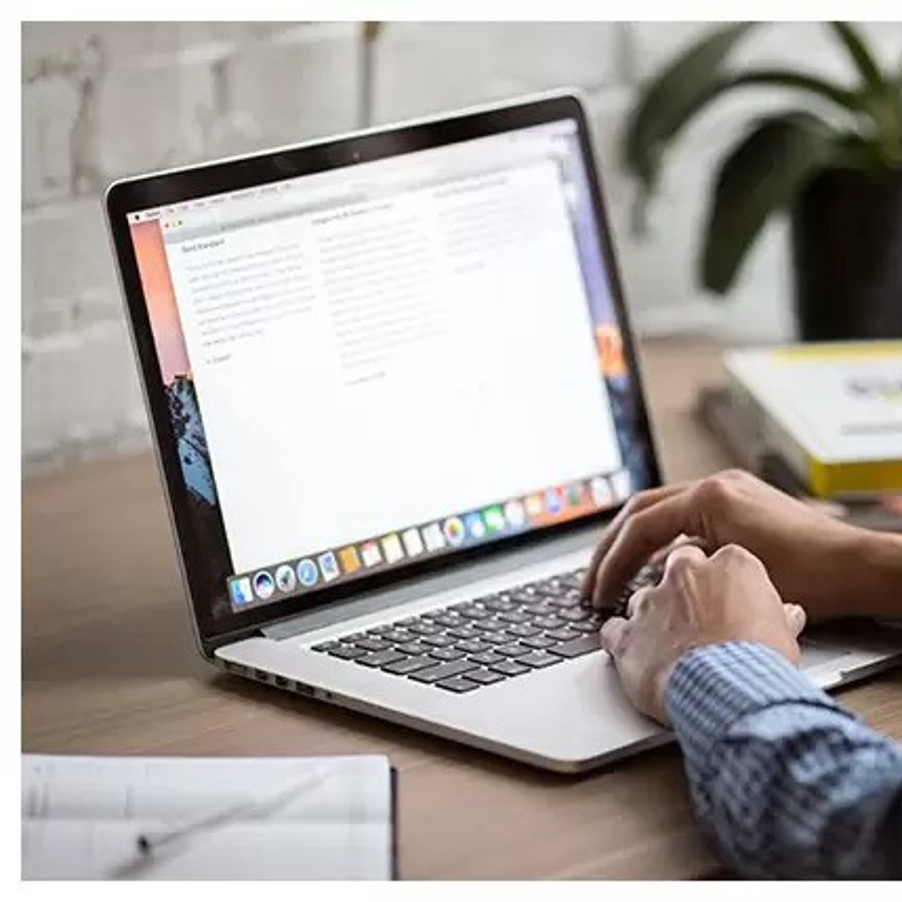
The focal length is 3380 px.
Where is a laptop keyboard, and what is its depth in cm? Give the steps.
Position in the image: (482, 636)
Endpoints: (314, 648), (646, 581)
Size in pixels = sqrt((646 - 314)^2 + (648 - 581)^2) = 339 px
Real size: about 14.5 cm
Distance = focal length * real size / size in pixels = 3380 * 14.5 / 339 = 144.6 cm
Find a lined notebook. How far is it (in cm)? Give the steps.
Position in the image: (223, 810)
Endpoints: (22, 818), (392, 818)
Size in pixels = 392 - 22 = 370 px
Real size: about 14.1 cm
Distance = focal length * real size / size in pixels = 3380 * 14.1 / 370 = 128.8 cm
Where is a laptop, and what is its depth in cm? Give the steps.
Position in the image: (402, 421)
Endpoints: (289, 150), (554, 768)
Size in pixels = sqrt((554 - 289)^2 + (768 - 150)^2) = 672 px
Real size: about 29.8 cm
Distance = focal length * real size / size in pixels = 3380 * 29.8 / 672 = 149.9 cm
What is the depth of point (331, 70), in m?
1.839
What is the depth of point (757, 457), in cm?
171.0
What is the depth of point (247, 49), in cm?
180.0
